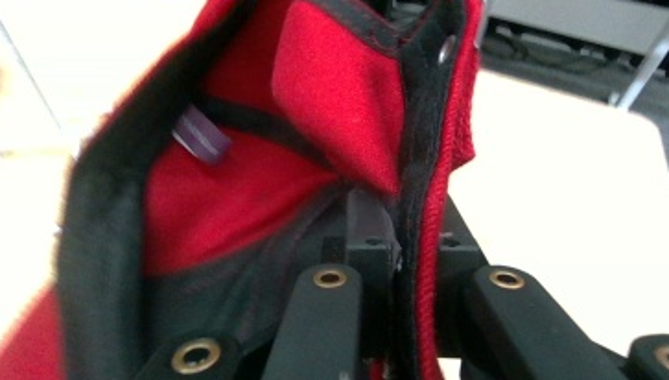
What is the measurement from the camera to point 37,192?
28.6 centimetres

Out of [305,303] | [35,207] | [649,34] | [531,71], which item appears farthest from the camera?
[531,71]

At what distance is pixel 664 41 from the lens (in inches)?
50.41

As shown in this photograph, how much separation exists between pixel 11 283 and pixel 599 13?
1.725 m

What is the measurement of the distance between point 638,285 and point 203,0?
563 millimetres

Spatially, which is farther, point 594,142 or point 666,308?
point 594,142

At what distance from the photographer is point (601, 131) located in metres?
0.380

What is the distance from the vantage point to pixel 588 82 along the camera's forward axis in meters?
1.703

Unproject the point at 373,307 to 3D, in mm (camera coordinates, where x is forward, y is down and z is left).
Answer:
(79, 23, -8)

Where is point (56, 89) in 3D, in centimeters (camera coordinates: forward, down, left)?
(37.6, -9.1, 25.1)

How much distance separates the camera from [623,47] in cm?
139.6

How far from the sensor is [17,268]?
244 mm

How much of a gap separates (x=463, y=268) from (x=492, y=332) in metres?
0.017

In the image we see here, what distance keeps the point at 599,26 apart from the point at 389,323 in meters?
1.723

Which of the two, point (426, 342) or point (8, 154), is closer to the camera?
point (426, 342)

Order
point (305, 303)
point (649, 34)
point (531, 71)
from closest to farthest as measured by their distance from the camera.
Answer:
1. point (305, 303)
2. point (649, 34)
3. point (531, 71)

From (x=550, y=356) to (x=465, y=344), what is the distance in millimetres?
25

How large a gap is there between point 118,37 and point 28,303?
32.8 cm

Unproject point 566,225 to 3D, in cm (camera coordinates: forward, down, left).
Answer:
(29.0, 2.7, -17.5)

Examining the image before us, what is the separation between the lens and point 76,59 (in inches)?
16.28

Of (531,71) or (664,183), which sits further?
(531,71)

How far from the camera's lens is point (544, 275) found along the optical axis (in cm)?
25.8

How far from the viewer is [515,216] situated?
29.4 centimetres
